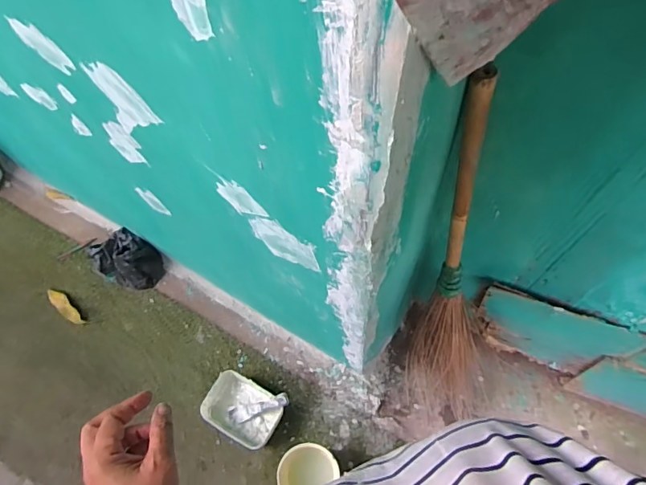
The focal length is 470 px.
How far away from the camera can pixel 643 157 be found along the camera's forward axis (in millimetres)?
617

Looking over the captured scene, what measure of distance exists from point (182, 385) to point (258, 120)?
1.14 m

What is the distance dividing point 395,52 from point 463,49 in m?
0.08

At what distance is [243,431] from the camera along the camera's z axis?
132.6 centimetres

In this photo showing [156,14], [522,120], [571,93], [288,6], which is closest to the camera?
[288,6]

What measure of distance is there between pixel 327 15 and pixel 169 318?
1345 mm

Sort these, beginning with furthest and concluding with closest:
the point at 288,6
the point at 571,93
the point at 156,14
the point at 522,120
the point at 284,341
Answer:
the point at 284,341
the point at 522,120
the point at 571,93
the point at 156,14
the point at 288,6

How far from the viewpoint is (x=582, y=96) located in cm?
58.7

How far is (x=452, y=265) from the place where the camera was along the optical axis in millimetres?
941

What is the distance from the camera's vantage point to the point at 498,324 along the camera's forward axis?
125.0cm

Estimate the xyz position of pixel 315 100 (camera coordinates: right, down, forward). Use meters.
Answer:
(-0.006, -0.120, 0.399)

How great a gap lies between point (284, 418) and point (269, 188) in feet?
3.11

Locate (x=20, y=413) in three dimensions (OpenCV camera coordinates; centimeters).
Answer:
(-98.7, 55.7, 153.8)

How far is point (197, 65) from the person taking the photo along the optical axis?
0.47 meters

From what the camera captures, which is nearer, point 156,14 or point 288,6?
point 288,6

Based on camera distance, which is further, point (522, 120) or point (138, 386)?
point (138, 386)

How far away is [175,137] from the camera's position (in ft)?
2.21

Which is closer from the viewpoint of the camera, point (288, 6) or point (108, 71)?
point (288, 6)

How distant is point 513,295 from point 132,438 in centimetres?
88.1

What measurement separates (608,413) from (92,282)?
166.1 cm

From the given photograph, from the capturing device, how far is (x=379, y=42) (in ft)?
1.01

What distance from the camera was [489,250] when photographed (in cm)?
103.8

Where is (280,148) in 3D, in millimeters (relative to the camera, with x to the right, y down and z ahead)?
(-47, -102, 512)
